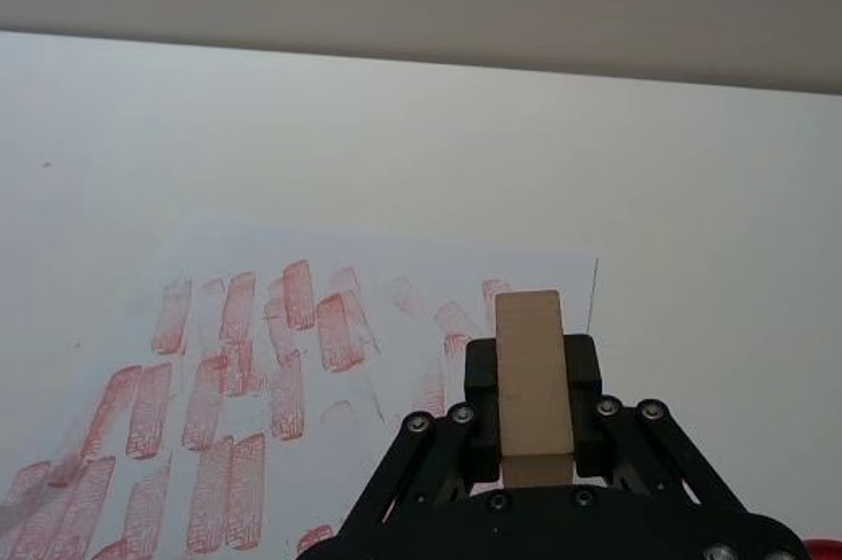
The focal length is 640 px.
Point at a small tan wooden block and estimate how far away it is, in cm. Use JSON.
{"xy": [530, 388], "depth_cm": 15.8}
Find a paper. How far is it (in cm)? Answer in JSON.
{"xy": [387, 387], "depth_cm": 25.0}
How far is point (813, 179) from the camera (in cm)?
30.7
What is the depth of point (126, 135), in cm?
36.9
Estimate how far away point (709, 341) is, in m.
0.254
